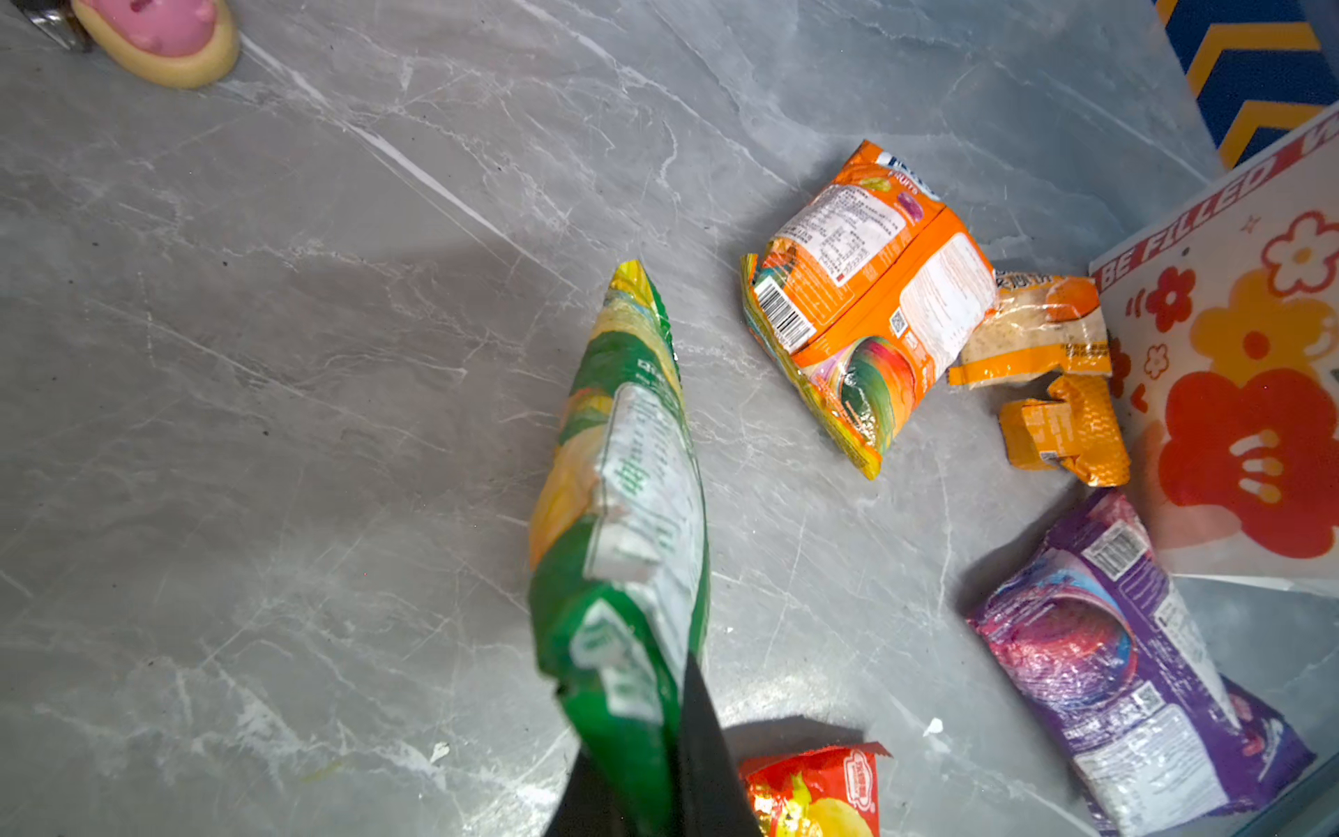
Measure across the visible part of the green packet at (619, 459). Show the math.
Physical span ≈ 12.2 cm
Edge pixels: (619, 266), (619, 799)
Span in pixels = 799 − 266 = 533 px
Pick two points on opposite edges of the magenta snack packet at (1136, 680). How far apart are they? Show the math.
Physical span ≈ 9.7 cm
Edge pixels: (1056, 739), (1199, 634)
Span in pixels = √((1199 − 1056)² + (739 − 634)²) = 177 px
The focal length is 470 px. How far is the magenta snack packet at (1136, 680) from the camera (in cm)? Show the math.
Depth = focal length × physical span ÷ span in pixels = 470 × 9.7 ÷ 177 = 25.8 cm
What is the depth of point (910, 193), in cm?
26.6
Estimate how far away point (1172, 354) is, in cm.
26.6
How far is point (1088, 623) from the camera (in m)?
0.251
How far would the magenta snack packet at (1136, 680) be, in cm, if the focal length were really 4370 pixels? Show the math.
Depth = focal length × physical span ÷ span in pixels = 4370 × 9.7 ÷ 177 = 239.5 cm
